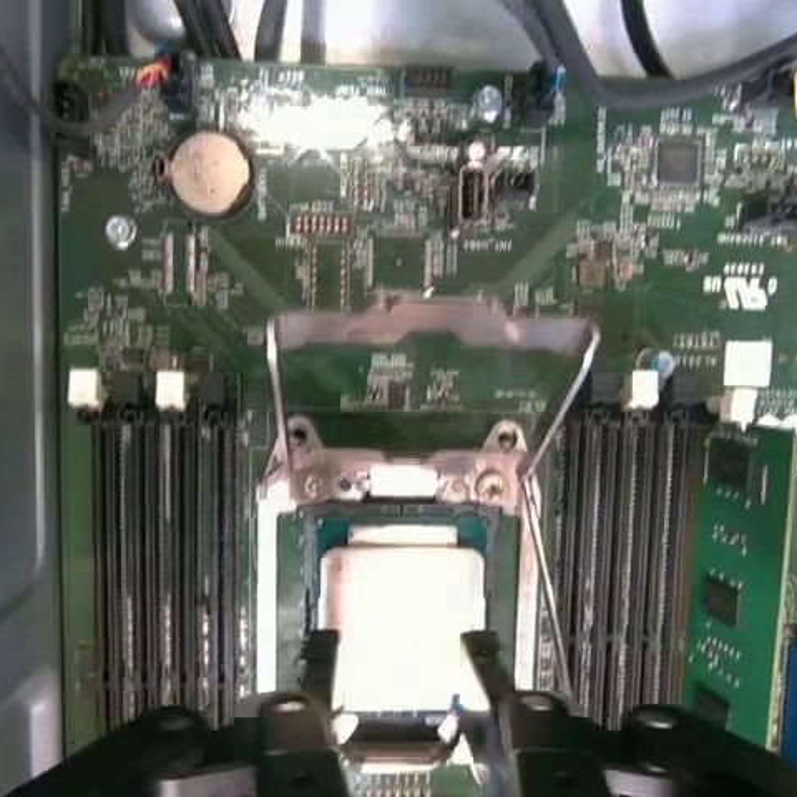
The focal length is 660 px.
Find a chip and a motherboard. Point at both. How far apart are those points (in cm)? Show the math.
Chip: at (674, 156), depth ≈ 17.5 cm
Motherboard: at (711, 485), depth ≈ 16.9 cm
Gap in the image plane ≈ 8.7 cm
Depth gap = 17.5 - 16.9 = 0.6 cm
Distance = sqrt(gap in the image plane^2 + depth gap^2) = sqrt(8.7^2 + 0.6^2) = 8.7 cm
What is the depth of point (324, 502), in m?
0.172
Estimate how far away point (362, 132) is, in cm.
17.2
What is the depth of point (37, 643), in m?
0.167
